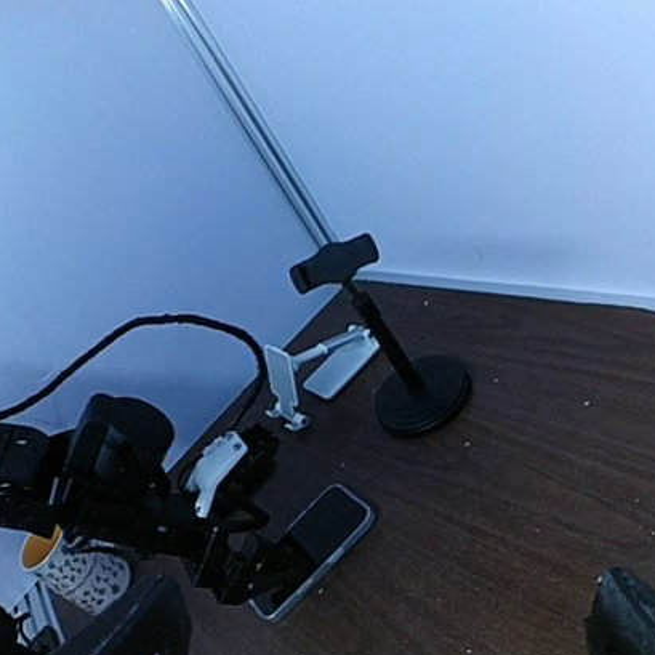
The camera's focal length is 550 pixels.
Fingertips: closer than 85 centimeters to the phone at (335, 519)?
Yes.
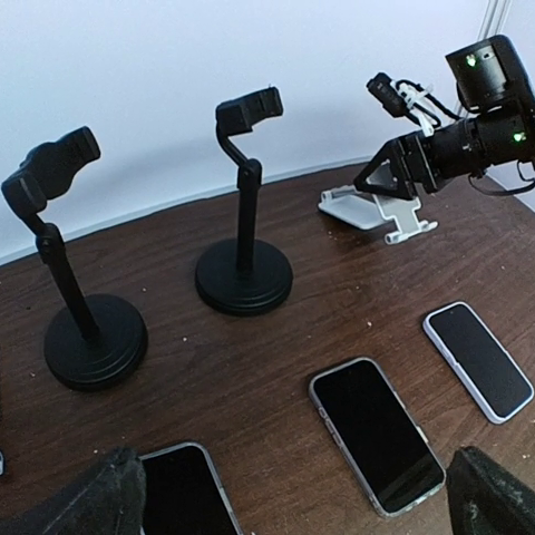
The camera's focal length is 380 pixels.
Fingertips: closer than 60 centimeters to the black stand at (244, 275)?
Yes.
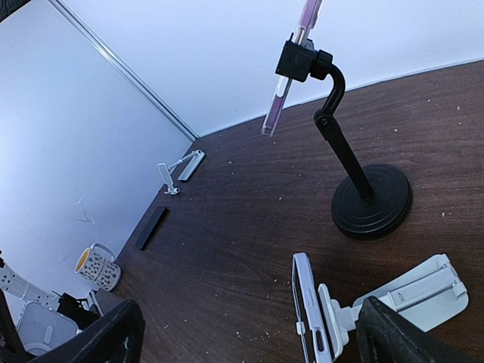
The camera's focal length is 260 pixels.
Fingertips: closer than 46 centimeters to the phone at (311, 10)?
Yes.
